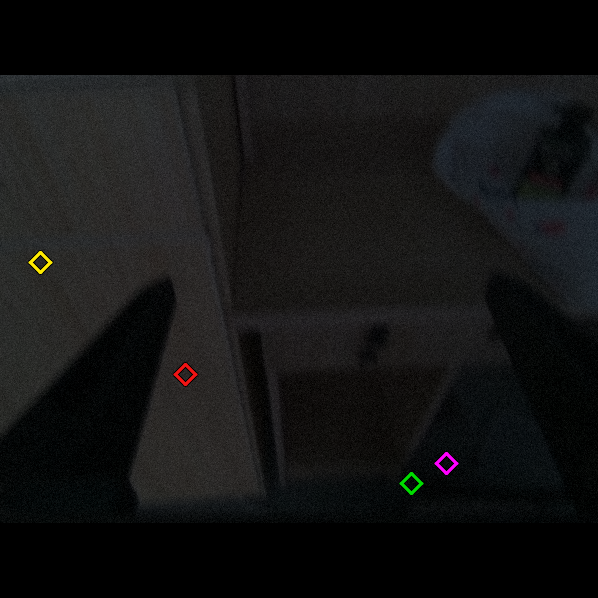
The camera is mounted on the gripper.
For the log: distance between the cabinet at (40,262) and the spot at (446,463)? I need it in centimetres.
102.5
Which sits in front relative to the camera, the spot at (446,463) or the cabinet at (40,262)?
cabinet at (40,262)
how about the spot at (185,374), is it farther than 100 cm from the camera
no
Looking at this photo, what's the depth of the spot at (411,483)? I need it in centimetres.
102.4
